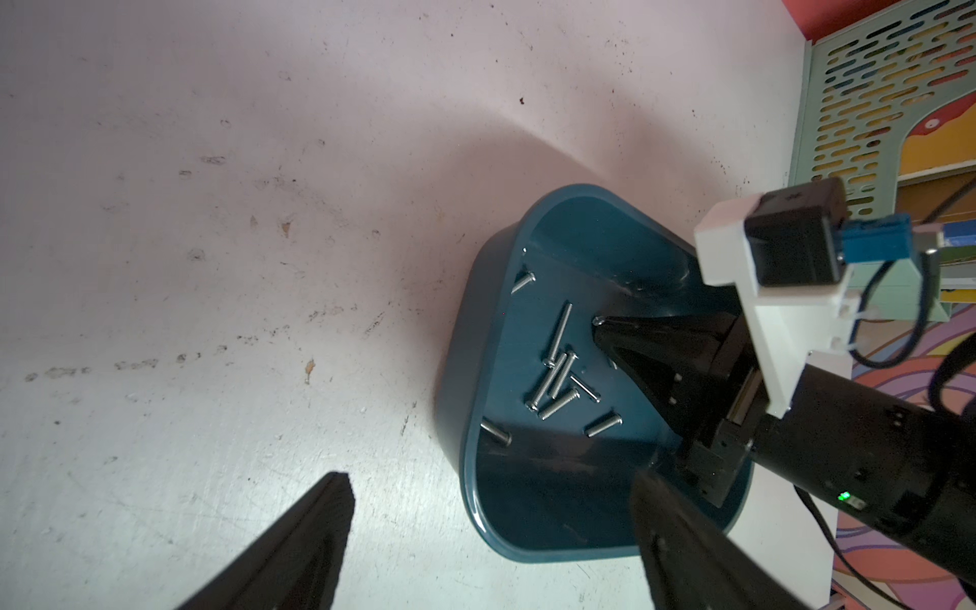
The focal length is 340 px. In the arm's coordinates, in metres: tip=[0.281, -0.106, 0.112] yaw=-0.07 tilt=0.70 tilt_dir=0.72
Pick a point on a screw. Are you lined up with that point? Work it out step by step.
Screw: pixel (571, 395)
Where the gripper would land if lowered straight down: (392, 402)
Error right in the image ≈ 0.122 m
Error up in the image ≈ -0.010 m (as if seen from straight overhead; perspective puts the point's pixel above the landing spot)
Image right, in the arm's axes = (cos(yaw), sin(yaw)) = (cos(-0.07), sin(-0.07)) = (0.998, -0.070)
Image up, in the arm's axes = (-sin(yaw), cos(yaw)) = (0.070, 0.998)
Move = error right × image right + error up × image up = 0.122 × (0.998, -0.070) + (-0.010) × (0.070, 0.998) = (0.121, -0.019) m
Target = tip + move = (0.281, -0.106) + (0.121, -0.019) = (0.402, -0.125) m
Length of the move = √(0.121² + (-0.019)²) = 0.122 m
Lined up (within 0.02 m)? 0.122 ≥ 0.02, so no
